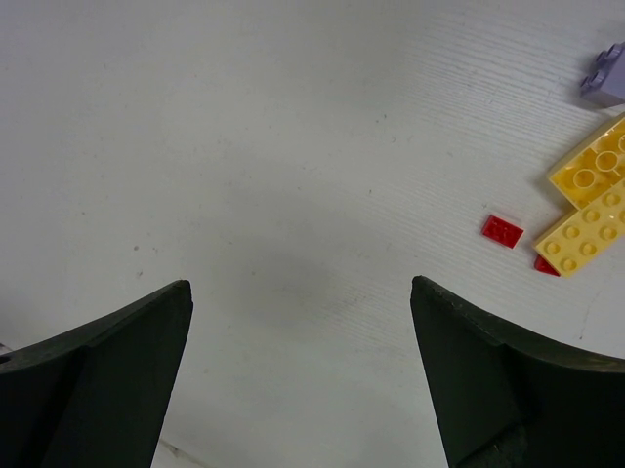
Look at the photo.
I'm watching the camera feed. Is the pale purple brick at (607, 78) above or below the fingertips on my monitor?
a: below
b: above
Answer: b
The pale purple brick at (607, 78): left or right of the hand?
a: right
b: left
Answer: a
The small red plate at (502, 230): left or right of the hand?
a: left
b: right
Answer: b
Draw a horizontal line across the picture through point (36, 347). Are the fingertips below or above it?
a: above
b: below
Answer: a
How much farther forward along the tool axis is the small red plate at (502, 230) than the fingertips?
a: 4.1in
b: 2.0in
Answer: a
